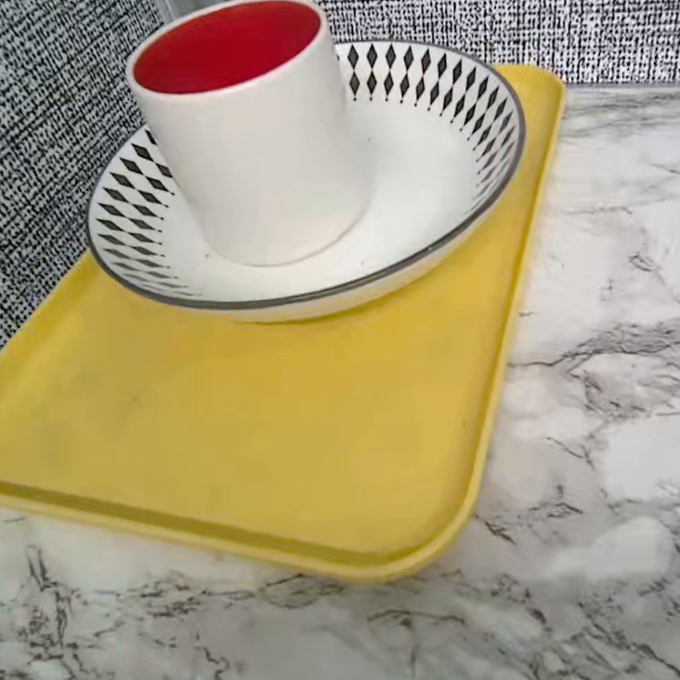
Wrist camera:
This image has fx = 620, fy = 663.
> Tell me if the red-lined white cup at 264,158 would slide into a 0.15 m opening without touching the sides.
yep
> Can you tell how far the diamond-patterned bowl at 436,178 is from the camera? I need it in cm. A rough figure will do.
31 cm
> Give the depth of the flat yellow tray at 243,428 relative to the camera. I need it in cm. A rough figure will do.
24 cm
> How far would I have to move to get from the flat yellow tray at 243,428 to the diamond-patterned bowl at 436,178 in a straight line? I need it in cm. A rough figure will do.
15 cm
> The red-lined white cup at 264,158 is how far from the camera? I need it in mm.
242 mm
